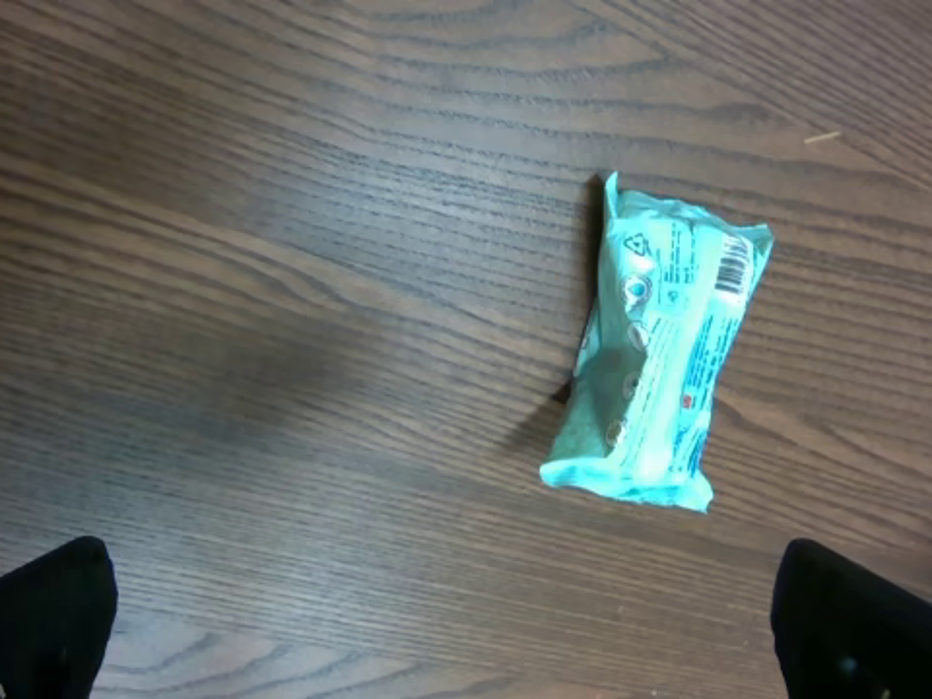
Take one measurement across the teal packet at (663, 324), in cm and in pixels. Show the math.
True span: about 12.2 cm
Edges: (623, 500), (691, 207)
Apparent span = sqrt((691 - 623)^2 + (500 - 207)^2) = 301 px
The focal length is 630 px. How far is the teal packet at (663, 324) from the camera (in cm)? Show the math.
Distance from the camera = focal length * true span / apparent span = 630 * 12.2 / 301 = 25.5 cm
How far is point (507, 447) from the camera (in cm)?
27.3
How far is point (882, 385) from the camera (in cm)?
31.5
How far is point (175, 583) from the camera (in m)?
0.25
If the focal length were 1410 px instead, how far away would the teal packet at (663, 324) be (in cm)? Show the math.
Distance from the camera = focal length * true span / apparent span = 1410 * 12.2 / 301 = 57.1 cm
